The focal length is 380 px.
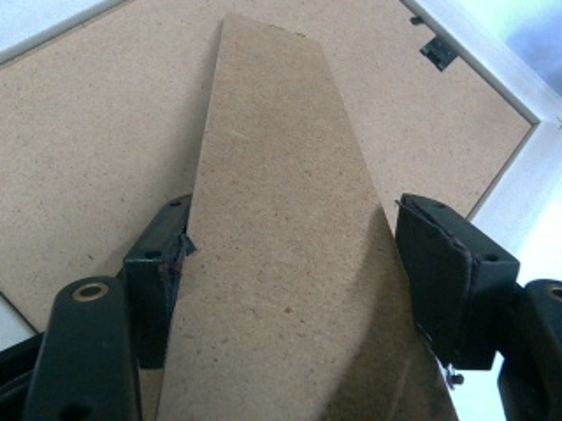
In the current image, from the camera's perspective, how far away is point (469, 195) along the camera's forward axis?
0.606ft

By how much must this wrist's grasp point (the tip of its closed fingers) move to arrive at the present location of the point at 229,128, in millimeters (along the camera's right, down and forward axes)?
(-22, -33, 5)

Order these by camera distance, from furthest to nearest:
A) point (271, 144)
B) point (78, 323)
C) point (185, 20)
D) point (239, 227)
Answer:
point (185, 20) > point (271, 144) > point (239, 227) > point (78, 323)

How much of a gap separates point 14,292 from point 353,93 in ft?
0.560

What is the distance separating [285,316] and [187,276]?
0.071ft

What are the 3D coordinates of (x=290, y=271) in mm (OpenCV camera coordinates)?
(2, 13, 84)

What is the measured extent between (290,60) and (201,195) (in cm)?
10.7

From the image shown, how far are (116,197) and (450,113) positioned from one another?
0.171 meters

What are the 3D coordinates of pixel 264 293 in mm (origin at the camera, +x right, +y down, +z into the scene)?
(-3, 17, 78)

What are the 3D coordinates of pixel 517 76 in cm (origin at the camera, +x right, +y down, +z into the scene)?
(13.8, -7.9, 22.7)

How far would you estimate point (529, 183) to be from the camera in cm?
19.5

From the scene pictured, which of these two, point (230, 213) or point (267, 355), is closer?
point (267, 355)

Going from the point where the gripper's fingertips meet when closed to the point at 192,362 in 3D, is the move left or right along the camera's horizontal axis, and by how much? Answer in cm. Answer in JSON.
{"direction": "left", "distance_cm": 2.1}

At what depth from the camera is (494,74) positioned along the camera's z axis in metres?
0.224

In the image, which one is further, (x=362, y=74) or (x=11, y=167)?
(x=362, y=74)

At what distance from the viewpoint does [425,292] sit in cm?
8.4

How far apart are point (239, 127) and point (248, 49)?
69 millimetres

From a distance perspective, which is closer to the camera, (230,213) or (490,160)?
(230,213)

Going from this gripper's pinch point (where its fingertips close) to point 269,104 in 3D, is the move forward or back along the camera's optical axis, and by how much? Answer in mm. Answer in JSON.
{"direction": "forward", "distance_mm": 29}

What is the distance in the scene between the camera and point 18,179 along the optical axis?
14.3 centimetres

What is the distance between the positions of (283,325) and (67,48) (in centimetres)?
16.9

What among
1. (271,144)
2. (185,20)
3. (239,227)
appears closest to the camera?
(239,227)

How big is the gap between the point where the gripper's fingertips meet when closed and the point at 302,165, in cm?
2.1

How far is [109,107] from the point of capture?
163 mm

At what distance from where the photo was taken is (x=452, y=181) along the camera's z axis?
186 mm

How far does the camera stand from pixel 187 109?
170 mm

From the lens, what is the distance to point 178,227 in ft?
0.273
